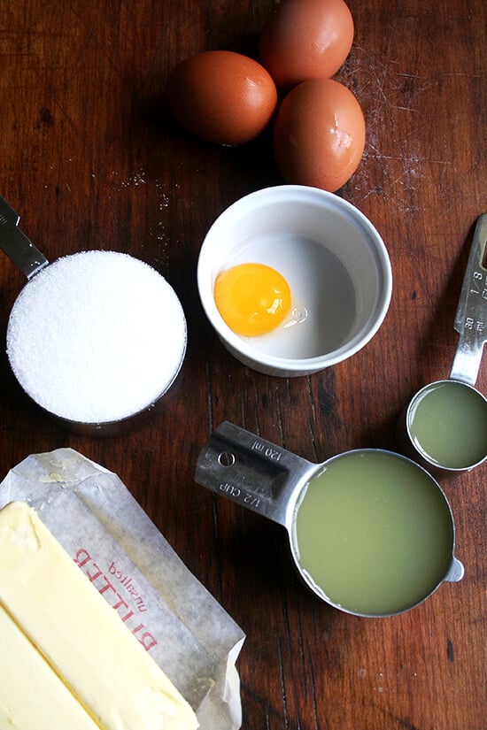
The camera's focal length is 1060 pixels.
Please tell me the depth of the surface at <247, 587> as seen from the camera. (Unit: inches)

20.2 inches, roughly.

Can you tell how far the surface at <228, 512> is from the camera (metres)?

0.520 metres or so.

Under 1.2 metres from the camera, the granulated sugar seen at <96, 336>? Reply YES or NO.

YES

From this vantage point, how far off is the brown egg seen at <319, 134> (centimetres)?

The depth is 50.9 centimetres.

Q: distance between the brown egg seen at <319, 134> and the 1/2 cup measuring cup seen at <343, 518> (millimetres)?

Looks like 183 millimetres.

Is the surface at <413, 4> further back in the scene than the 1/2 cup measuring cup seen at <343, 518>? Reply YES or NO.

YES

